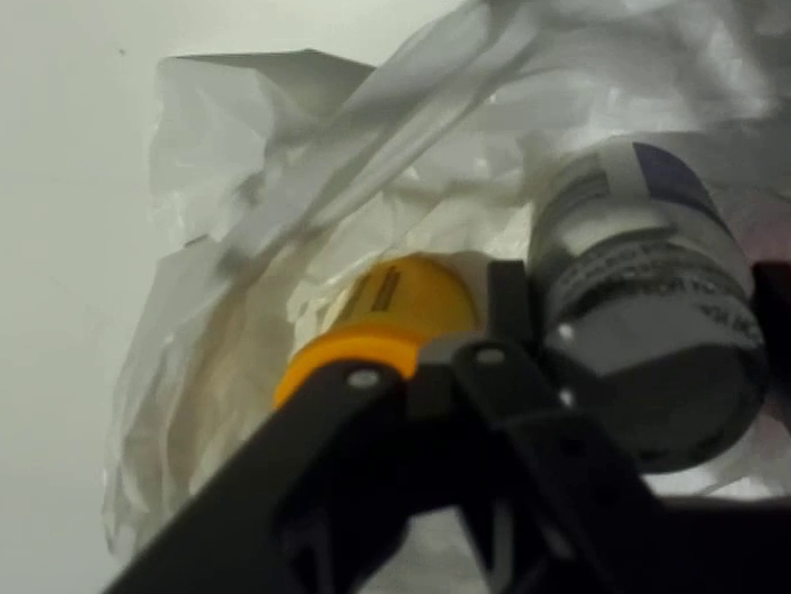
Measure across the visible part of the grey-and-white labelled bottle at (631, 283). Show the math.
Real size ≈ 6.7 cm
Endpoints: (564, 170), (727, 447)
Size in pixels = √((727 - 564)² + (447 - 170)²) = 321 px
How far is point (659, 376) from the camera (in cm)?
14.3
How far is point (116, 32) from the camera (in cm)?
22.6
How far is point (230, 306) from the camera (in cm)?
24.4
